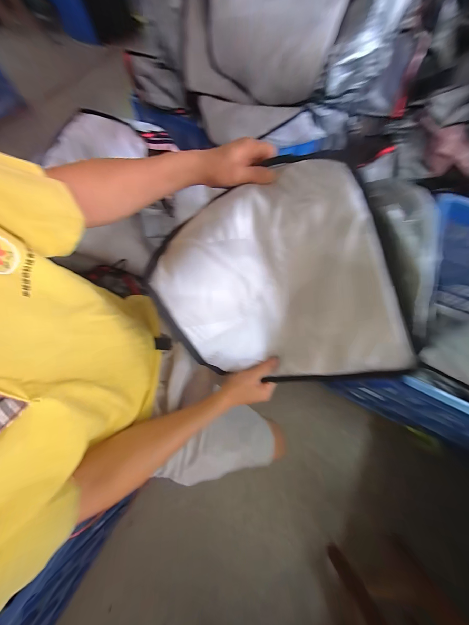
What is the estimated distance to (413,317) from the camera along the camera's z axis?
268mm

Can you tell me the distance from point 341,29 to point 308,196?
629 millimetres

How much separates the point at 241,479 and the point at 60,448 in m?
0.905

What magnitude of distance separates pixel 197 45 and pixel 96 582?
223.6 centimetres

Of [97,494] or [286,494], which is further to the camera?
[286,494]

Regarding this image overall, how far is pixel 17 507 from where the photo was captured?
0.611 feet

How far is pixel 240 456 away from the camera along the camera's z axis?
0.463 metres

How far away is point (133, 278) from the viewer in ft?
2.131

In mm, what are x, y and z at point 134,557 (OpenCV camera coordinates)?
(-501, 1232, 1030)

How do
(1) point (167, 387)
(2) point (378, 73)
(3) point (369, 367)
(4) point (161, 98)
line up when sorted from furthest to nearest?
1. (4) point (161, 98)
2. (2) point (378, 73)
3. (1) point (167, 387)
4. (3) point (369, 367)

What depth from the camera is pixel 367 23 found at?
0.508m

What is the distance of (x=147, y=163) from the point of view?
33.3 cm

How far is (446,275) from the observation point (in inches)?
31.98

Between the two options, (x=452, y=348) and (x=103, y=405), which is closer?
(x=103, y=405)

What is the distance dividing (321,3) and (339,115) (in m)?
0.253

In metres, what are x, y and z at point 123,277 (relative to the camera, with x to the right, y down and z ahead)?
(-0.351, -0.111, 0.644)

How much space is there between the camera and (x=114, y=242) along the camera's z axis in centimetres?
59.3

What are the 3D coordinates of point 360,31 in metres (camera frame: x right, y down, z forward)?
(0.316, -0.707, 0.516)

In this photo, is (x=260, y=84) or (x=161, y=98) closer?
(x=260, y=84)

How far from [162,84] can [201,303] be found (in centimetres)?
100.9

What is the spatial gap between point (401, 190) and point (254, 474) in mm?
1069

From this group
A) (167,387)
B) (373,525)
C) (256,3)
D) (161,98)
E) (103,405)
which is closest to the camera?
(103,405)

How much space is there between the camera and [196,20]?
58.7 cm
